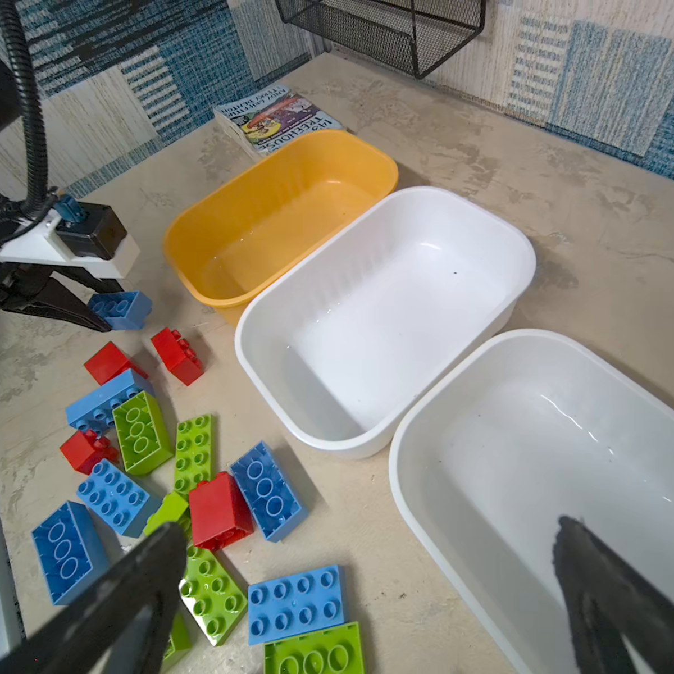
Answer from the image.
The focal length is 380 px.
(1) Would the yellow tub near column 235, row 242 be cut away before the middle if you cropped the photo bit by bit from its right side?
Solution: no
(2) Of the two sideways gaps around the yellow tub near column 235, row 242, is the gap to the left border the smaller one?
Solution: yes
